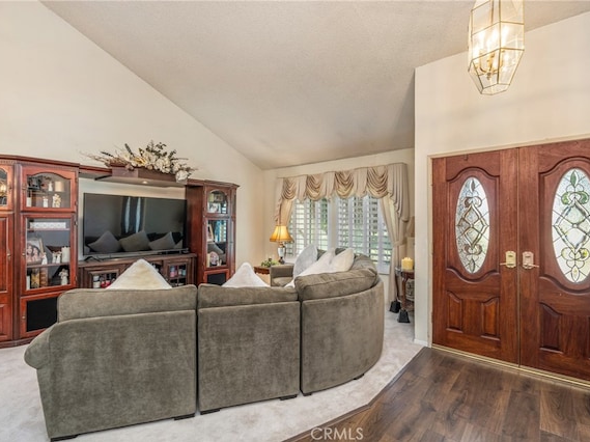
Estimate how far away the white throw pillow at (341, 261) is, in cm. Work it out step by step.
Endpoints: (328, 269), (354, 254)
Real size ≈ 32.0 cm
Apparent size = √((354 − 328)² + (269 − 254)²) = 30 px
Focal length ≈ 300 px
Depth = focal length × real size ÷ apparent size = 300 × 32.0 ÷ 30 = 320.0 cm
